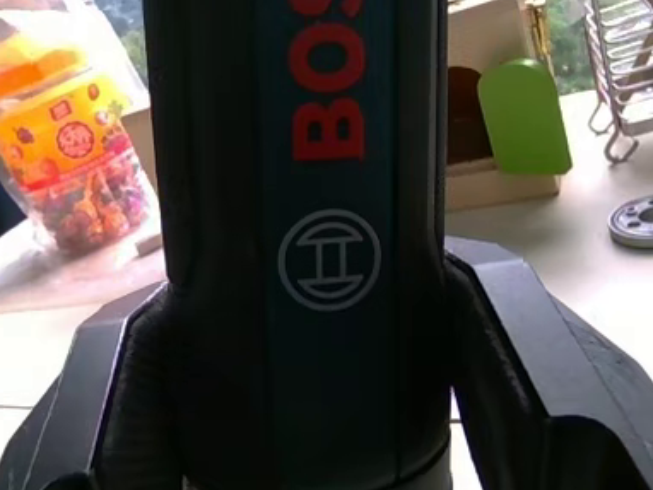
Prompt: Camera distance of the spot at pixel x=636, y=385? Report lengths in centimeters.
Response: 6.5 centimetres.

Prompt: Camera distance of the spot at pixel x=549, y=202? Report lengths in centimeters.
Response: 38.4 centimetres.

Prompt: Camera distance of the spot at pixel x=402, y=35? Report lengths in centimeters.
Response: 6.7 centimetres.

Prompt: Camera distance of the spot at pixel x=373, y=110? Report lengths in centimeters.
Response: 6.7 centimetres.

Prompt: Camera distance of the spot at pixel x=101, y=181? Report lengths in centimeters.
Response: 59.9 centimetres.

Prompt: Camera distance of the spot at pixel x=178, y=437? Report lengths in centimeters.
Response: 8.1 centimetres.

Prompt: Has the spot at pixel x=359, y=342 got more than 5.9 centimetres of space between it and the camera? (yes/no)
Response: Yes.

